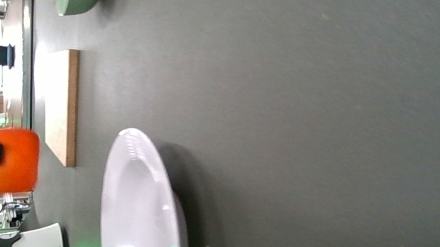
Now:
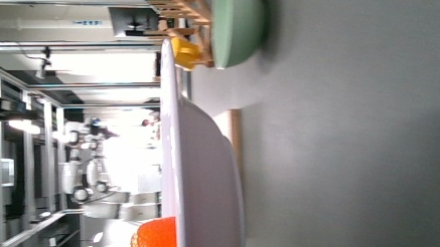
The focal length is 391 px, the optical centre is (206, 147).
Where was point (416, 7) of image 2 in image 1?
[189, 20]
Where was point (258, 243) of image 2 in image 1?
[85, 170]
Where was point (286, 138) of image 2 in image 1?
[112, 86]
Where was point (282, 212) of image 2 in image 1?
[104, 146]
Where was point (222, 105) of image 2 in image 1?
[63, 43]
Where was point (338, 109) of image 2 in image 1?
[145, 74]
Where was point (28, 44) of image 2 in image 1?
out of view
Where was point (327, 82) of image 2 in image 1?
[141, 51]
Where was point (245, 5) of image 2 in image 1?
out of view
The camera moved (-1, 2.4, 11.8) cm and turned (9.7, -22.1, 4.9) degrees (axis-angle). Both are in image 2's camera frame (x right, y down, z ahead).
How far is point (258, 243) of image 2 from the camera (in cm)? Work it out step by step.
Match in image 1: (85, 170)
Lens distortion: small
With the camera's turn undone = (85, 170) rotated by (-9.7, 22.1, -4.9) degrees = (244, 240)
Parallax in x = 244 − 258 = -14 px
Pixels from centre = 244 − 206 = 38 px
Depth = (focal length × move right − pixels from centre × move ahead) ÷ parallax = (391 × (-1) − 38 × 11.8) ÷ (-14) = (-391 − 448.4) ÷ (-14) = -839.4 ÷ (-14) = 60.0 cm
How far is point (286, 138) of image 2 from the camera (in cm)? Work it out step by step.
Match in image 1: (112, 86)
Lens distortion: small
With the camera's turn undone = (112, 86) rotated by (-9.7, 22.1, -4.9) degrees = (263, 155)
Parallax in x = 263 − 286 = -23 px
Pixels from centre = 263 − 206 = 57 px
Depth = (focal length × move right − pixels from centre × move ahead) ÷ parallax = (391 × (-1) − 57 × 11.8) ÷ (-23) = (-391 − 672.6) ÷ (-23) = -1063.6 ÷ (-23) = 46.2 cm
